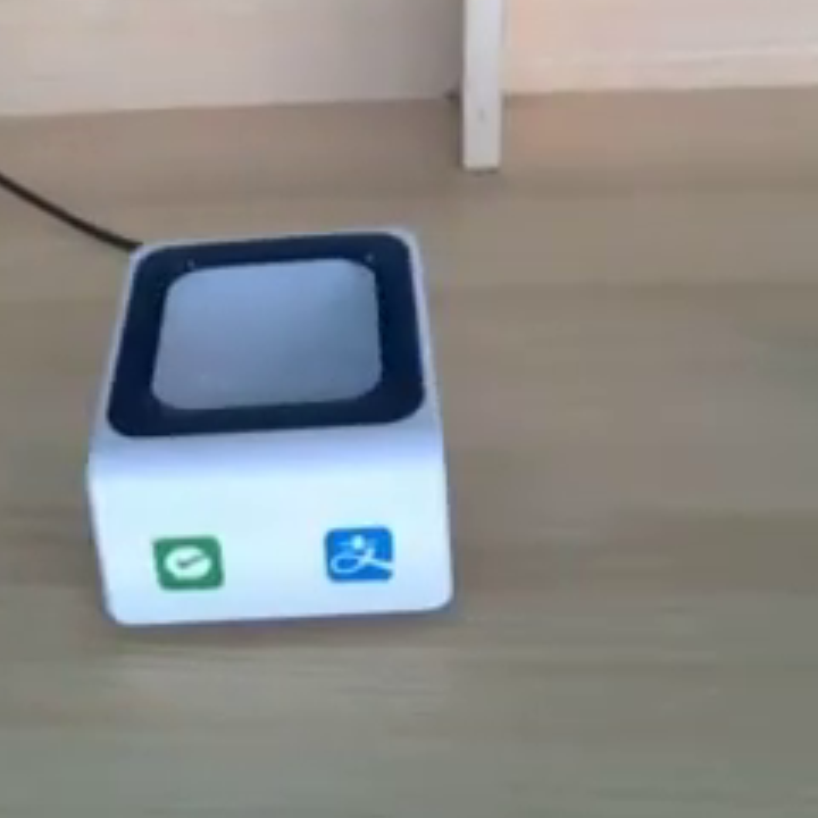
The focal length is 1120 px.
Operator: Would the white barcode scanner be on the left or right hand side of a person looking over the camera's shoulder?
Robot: Left
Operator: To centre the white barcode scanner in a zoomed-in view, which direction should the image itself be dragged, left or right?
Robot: Right
